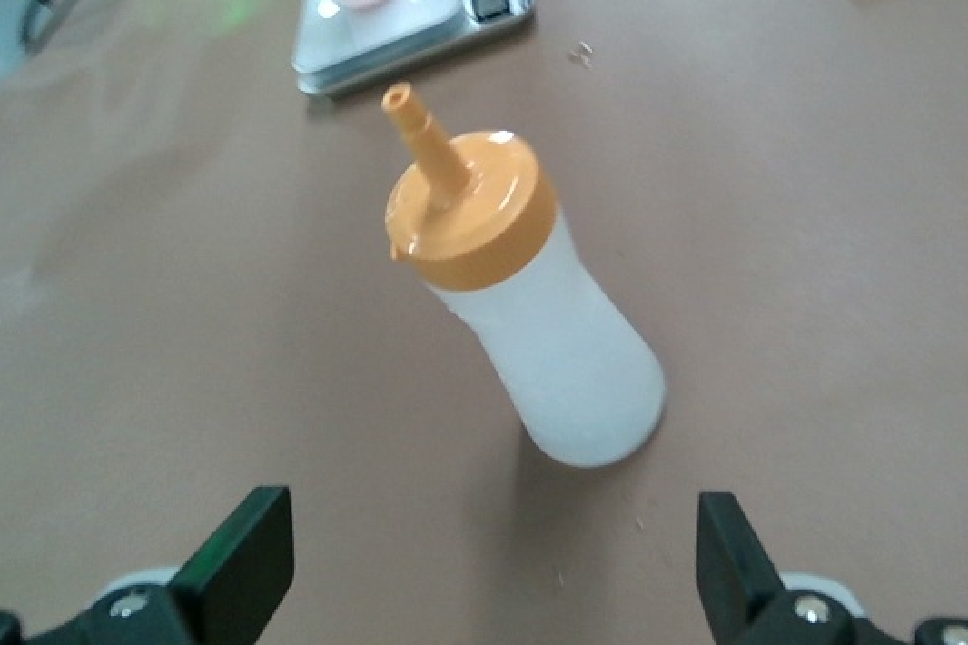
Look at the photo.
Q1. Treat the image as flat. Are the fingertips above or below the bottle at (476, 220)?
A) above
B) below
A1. B)

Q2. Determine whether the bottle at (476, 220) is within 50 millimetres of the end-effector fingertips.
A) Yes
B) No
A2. B)

